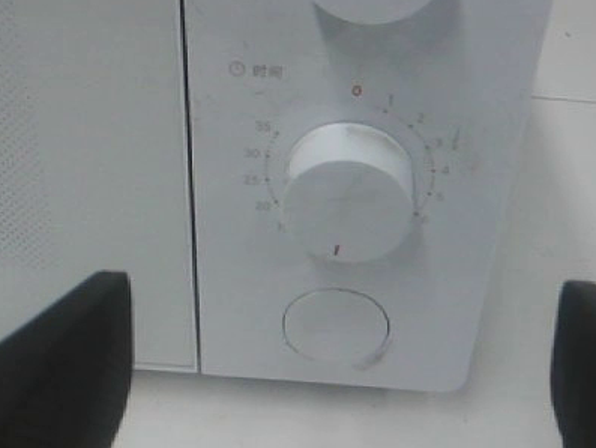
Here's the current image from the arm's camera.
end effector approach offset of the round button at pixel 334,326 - 0.108 m.
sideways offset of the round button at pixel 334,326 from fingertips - Left 0.004 m.
